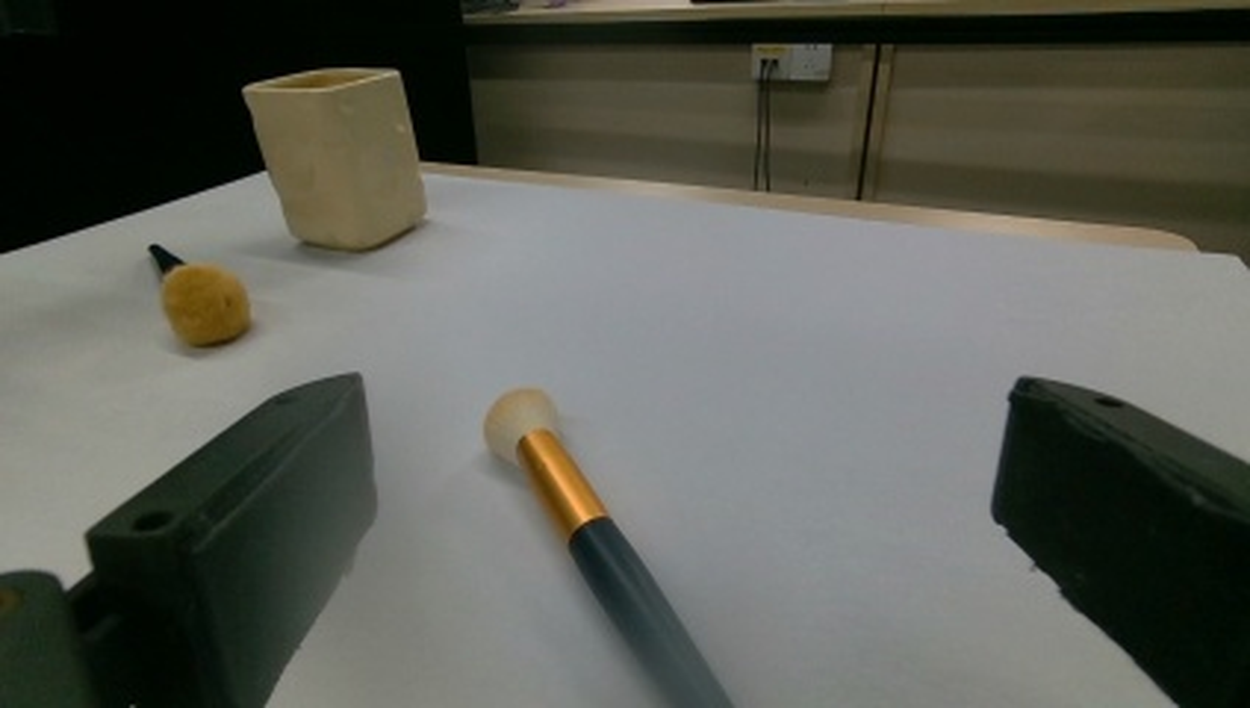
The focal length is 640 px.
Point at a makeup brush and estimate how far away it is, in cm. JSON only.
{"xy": [204, 302], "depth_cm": 32.8}
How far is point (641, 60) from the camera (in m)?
1.54
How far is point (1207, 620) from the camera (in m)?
0.06
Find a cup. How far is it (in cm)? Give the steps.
Position in the image: (331, 119)
Opposite edges: (270, 175), (414, 143)
Apparent span = √((414 − 270)² + (175 − 143)²) = 148 px
Actual span ≈ 9.6 cm
Depth = focal length × actual span ÷ apparent span = 640 × 9.6 ÷ 148 = 41.5 cm
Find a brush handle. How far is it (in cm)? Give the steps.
Position in the image: (608, 564)
Opposite edges: (626, 635), (670, 606)
Apparent span = √((670 − 626)² + (635 − 606)²) = 53 px
Actual span ≈ 1.4 cm
Depth = focal length × actual span ÷ apparent span = 640 × 1.4 ÷ 53 = 16.9 cm
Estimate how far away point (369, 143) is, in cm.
41.9
